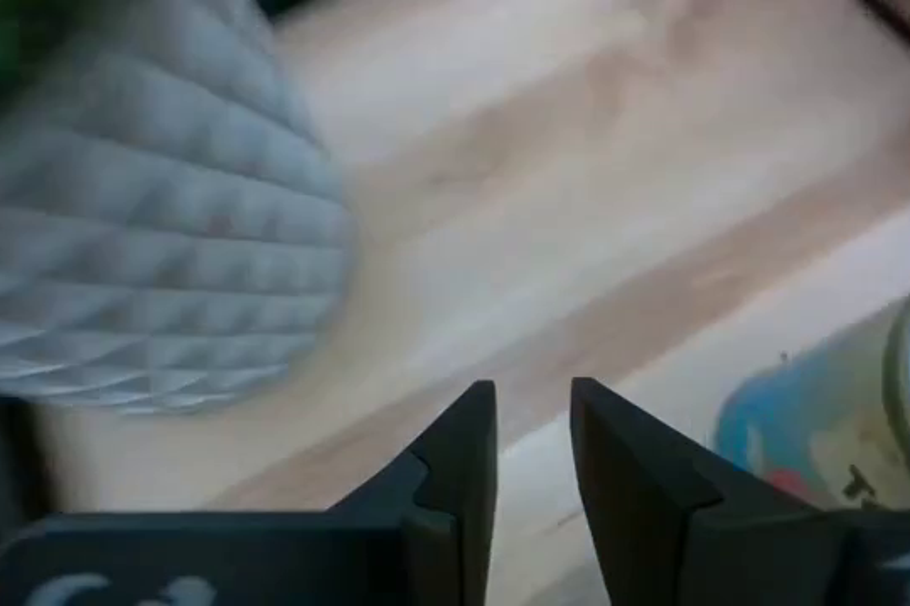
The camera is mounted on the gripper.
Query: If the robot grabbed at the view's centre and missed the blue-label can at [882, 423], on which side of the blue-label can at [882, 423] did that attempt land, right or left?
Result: Left.
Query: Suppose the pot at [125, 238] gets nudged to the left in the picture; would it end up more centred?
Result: No.
